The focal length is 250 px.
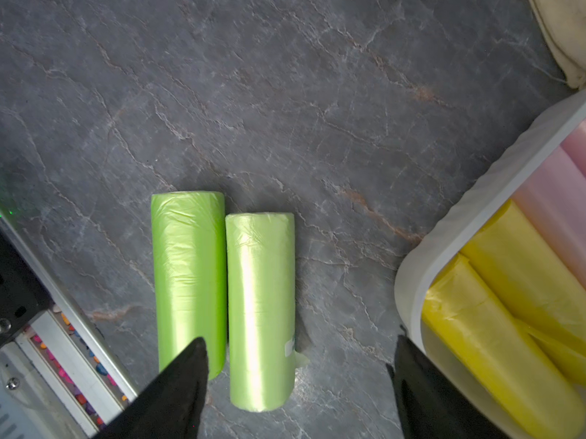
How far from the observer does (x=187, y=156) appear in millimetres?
210

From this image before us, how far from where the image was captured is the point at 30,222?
218 mm

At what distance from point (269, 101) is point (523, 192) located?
0.646 ft

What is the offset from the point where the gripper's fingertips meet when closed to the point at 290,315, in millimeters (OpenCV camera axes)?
(-4, 17, 86)

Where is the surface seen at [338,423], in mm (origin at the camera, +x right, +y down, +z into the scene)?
(39, 164, 214)

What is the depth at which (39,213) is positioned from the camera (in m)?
0.22

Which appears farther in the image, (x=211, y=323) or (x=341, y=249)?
(x=341, y=249)

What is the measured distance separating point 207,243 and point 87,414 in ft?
0.65

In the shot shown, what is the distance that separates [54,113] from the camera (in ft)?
0.70

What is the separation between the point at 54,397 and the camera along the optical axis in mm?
225

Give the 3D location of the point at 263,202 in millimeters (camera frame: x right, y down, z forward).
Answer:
(-24, -14, 208)

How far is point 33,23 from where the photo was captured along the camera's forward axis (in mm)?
211

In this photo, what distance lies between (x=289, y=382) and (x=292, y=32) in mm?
256

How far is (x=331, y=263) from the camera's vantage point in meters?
0.21

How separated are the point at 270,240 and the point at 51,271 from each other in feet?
0.67

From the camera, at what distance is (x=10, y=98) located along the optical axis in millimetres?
214

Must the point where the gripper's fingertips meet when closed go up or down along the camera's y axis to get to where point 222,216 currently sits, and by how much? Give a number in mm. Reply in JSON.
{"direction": "up", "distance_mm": 51}

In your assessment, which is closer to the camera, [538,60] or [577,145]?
[577,145]

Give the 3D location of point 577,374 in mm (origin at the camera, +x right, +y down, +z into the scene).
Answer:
(191, 97, 163)

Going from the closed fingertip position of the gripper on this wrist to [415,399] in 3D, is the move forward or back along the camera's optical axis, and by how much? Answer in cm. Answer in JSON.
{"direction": "back", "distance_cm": 2.6}

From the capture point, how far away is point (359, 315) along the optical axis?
21.0cm

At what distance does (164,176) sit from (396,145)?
19.8 cm

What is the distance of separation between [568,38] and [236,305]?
0.32 m

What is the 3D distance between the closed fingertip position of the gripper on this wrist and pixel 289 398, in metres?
0.15

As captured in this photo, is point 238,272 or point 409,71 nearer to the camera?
point 238,272
